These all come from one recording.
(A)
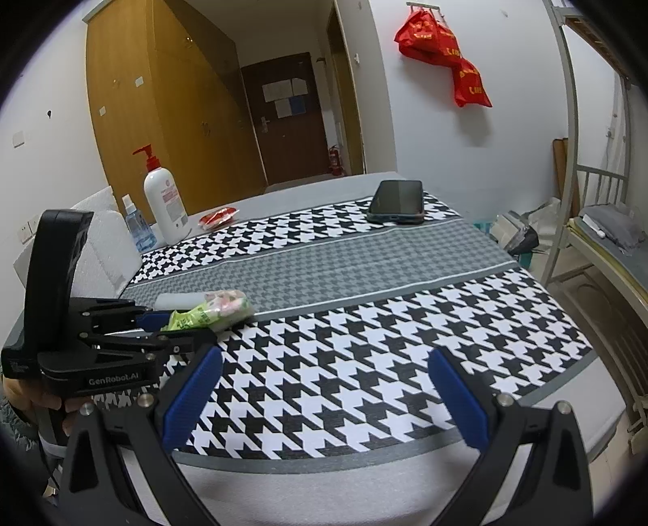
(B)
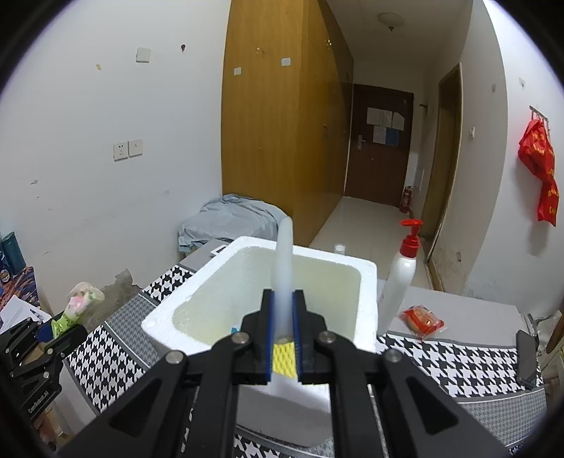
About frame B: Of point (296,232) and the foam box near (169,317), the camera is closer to the foam box near (169,317).
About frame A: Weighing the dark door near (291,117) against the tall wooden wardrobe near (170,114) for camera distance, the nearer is the tall wooden wardrobe.
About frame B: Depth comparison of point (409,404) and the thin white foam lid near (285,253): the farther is the thin white foam lid near (285,253).
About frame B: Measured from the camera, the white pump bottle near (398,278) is 27.2cm away.
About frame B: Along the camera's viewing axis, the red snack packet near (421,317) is 32.0cm out.
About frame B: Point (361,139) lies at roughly 321.0cm from the camera.
